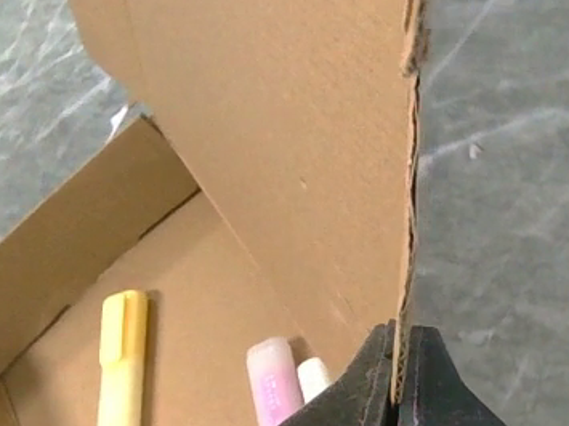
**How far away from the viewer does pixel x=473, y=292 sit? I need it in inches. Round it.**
13 inches

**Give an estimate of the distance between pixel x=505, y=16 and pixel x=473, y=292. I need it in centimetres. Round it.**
17 centimetres

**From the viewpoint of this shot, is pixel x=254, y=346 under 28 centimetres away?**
no

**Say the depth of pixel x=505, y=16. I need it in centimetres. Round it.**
39 centimetres

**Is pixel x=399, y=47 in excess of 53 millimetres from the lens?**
yes

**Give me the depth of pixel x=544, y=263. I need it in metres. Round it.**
0.32 metres

